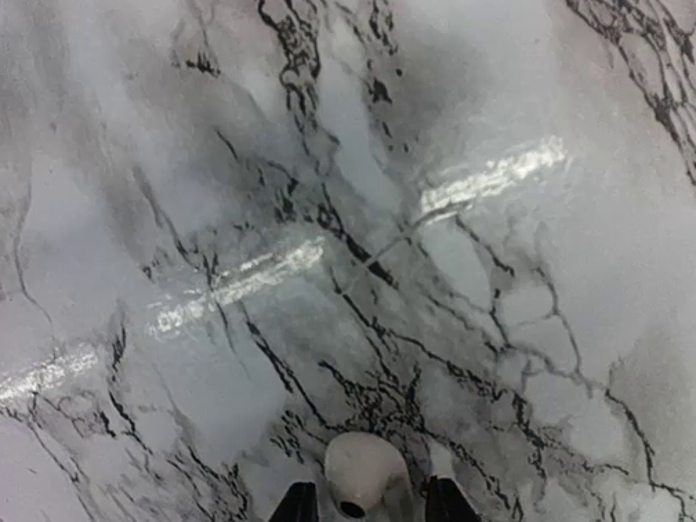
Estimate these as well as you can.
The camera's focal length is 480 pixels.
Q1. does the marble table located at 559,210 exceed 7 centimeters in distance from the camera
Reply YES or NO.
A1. YES.

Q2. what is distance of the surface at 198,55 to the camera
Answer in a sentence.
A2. The surface at 198,55 lies at roughly 8.8 centimeters from the camera.

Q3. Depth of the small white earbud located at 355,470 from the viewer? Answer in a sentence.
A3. Seen from the camera, the small white earbud located at 355,470 lies at a depth of 8.5 centimeters.

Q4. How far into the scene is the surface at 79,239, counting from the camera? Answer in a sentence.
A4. From the viewpoint of this photo, the surface at 79,239 is 9.5 centimeters away.

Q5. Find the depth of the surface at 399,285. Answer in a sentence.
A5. From the lens, the surface at 399,285 is about 9.2 centimeters away.

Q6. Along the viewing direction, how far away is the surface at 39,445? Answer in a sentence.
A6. The range from the camera to the surface at 39,445 is 10.4 centimeters.

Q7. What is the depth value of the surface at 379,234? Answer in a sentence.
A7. The distance from the camera to the surface at 379,234 is 9.1 centimeters.

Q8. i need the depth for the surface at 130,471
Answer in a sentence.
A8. The surface at 130,471 lies at roughly 10.3 centimeters from the camera.

